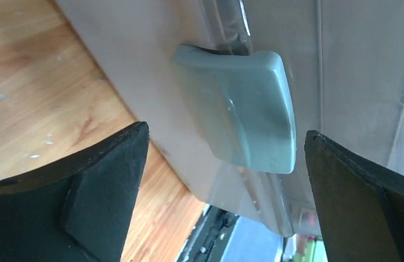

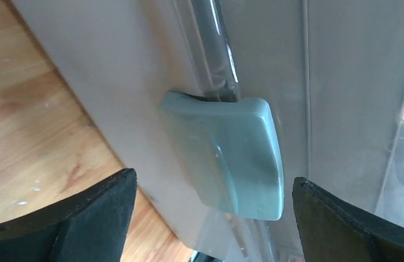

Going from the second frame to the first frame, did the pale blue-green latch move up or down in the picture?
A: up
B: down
A
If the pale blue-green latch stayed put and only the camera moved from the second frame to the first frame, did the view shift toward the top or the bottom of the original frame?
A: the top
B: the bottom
B
